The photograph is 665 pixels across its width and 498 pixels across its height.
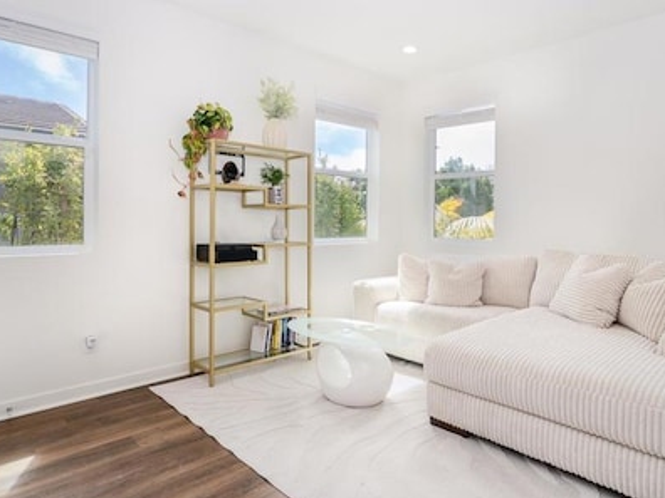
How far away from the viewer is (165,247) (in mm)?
3356

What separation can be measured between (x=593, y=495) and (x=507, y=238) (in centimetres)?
244

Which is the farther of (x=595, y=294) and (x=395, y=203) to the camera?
(x=395, y=203)

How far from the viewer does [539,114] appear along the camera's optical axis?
12.1ft

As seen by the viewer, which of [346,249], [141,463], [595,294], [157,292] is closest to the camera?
[141,463]

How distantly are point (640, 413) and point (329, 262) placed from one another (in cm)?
294

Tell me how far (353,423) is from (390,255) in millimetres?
2457

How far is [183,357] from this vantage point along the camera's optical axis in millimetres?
3484

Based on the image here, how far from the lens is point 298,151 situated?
3.61m

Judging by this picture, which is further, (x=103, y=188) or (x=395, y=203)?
(x=395, y=203)

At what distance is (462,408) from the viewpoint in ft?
7.74

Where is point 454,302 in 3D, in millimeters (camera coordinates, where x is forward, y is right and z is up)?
(3615, 989, -423)

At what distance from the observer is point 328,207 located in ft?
14.4

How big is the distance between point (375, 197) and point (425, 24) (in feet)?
5.84

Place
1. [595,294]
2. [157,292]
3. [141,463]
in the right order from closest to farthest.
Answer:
1. [141,463]
2. [595,294]
3. [157,292]

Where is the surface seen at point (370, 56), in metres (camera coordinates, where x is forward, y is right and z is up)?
(4.05, 0.36, 1.74)

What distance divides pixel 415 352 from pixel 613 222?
70.9 inches

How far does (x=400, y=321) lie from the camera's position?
3649 mm

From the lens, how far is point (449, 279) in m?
3.68

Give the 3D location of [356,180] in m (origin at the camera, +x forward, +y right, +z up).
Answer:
(4.59, 0.27, 0.70)

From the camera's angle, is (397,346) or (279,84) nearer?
(397,346)

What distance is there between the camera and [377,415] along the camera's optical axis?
268cm

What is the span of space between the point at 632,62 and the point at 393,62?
78.5 inches
